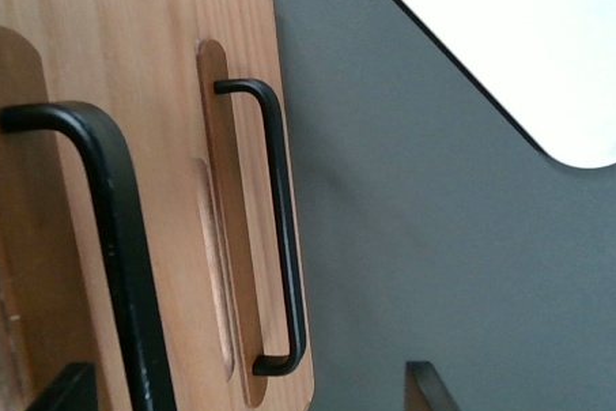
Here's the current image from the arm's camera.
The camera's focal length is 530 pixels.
the black handle at column 267, row 366 distance from fingertips: 15 cm
